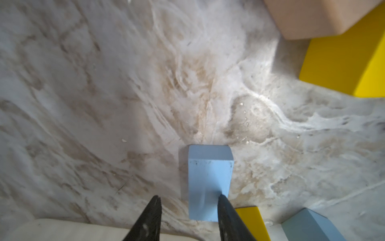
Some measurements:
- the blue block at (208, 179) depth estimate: 3.4 inches
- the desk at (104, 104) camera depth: 3.4 inches
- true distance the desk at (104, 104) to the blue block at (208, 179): 3.2 inches
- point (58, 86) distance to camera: 3.2 inches
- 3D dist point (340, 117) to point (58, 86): 6.8 inches
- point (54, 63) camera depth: 3.0 inches
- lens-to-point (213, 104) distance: 3.2 inches
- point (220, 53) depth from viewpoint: 2.8 inches
